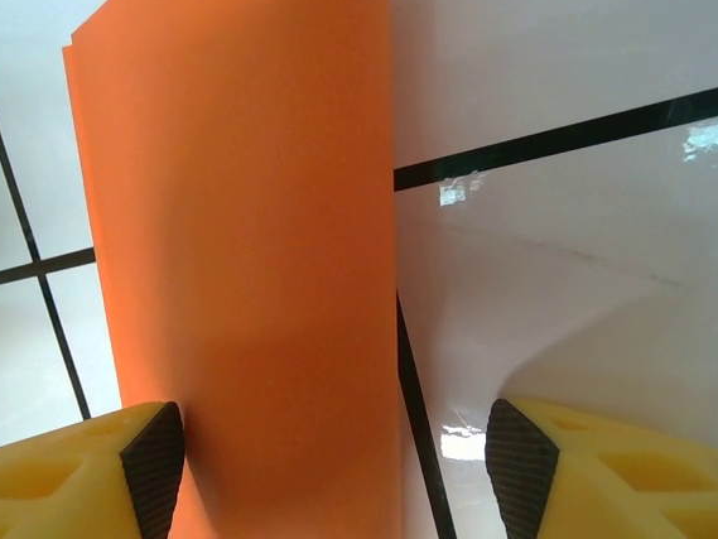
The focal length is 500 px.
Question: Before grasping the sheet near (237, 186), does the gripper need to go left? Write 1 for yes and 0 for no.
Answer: 1

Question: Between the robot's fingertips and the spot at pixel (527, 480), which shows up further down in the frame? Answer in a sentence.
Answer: The spot at pixel (527, 480) is further down in the frame.

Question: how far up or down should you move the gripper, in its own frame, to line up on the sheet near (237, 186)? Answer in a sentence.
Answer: The gripper's vertical error to the sheet near (237, 186), expressed in its own frame, is 3.9 centimetres up.

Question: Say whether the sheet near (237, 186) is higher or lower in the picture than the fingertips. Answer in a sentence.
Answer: The sheet near (237, 186) is higher in the picture.

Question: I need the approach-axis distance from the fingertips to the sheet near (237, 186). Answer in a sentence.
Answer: Along the tool axis, the sheet near (237, 186) sits beyond the tool tip by 2.1 centimetres.

